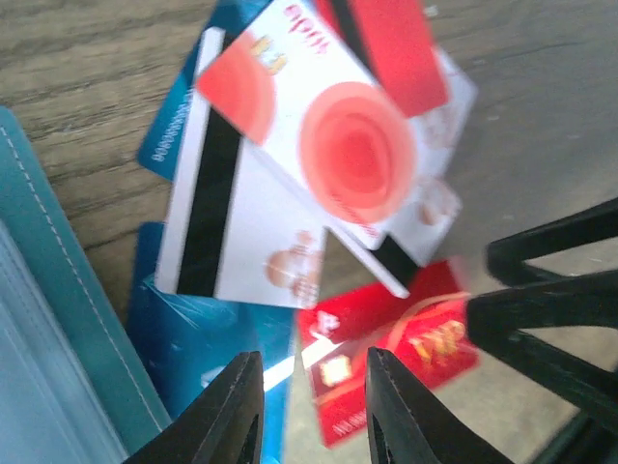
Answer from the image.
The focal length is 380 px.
### Compare the white VIP card seen at [241, 242] and the red circle seen at [357, 144]: which one is farther from the gripper's fingertips?
the red circle

### Taking the white VIP card seen at [241, 242] as the fixed target, in which direction, right or left, must the red credit card seen at [387, 33] travel within the frame?
left

### If the robot picked up the red credit card seen at [387, 33], which way would it have to carry it in the image to reach the red circle seen at [357, 144], down or up?
down

### Can you tell me whether moving the gripper 15 cm forward would bring its fingertips beyond the red credit card seen at [387, 33]? (yes/no)
yes

